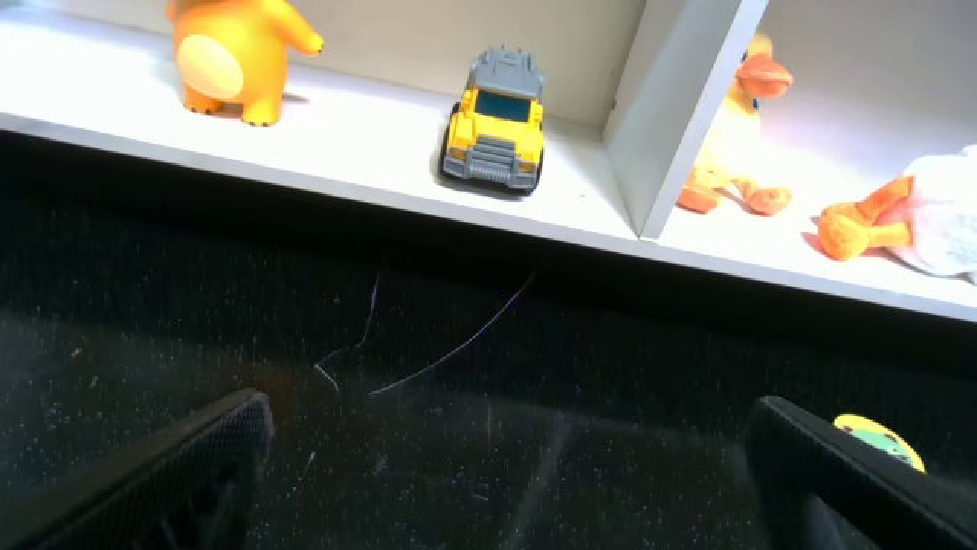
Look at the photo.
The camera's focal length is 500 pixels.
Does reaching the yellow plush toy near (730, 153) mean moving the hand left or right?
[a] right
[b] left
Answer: a
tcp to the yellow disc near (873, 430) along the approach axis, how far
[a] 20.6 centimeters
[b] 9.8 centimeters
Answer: a
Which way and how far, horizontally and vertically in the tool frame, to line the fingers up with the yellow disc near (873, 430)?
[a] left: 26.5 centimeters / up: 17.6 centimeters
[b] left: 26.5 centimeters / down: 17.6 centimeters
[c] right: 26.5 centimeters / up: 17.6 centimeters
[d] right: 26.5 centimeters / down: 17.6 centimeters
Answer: d
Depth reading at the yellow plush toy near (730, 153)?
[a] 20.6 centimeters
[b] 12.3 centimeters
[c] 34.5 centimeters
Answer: c
